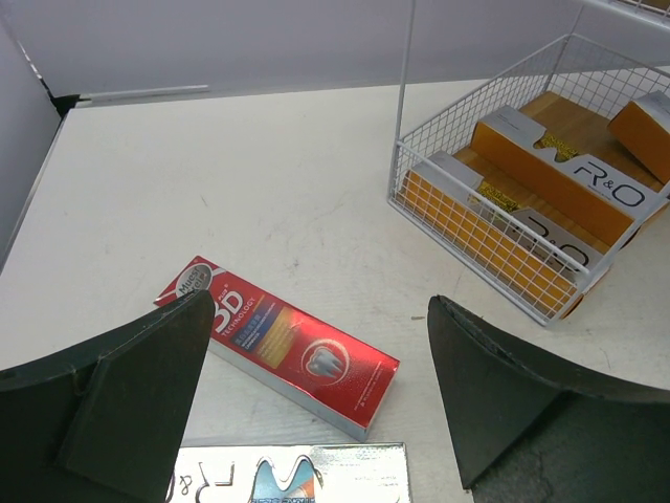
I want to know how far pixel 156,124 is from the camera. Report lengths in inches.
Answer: Close to 20.6 inches.
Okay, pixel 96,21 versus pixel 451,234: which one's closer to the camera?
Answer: I'd say pixel 451,234.
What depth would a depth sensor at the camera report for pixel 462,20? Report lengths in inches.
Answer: It's about 21.9 inches away.
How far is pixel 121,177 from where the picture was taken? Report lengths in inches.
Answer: It's roughly 18.5 inches from the lens.
